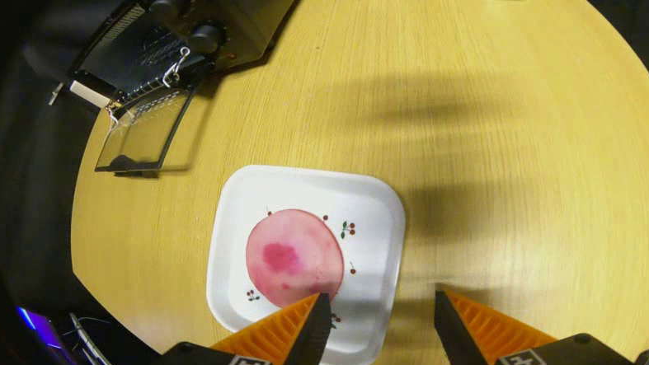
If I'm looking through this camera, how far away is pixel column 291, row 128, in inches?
9.6 in

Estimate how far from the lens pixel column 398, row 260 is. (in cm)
17.1 cm

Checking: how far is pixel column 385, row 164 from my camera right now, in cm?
19.9 cm

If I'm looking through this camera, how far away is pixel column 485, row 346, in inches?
2.8 in

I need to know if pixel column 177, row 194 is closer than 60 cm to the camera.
yes

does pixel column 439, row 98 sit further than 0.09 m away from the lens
yes

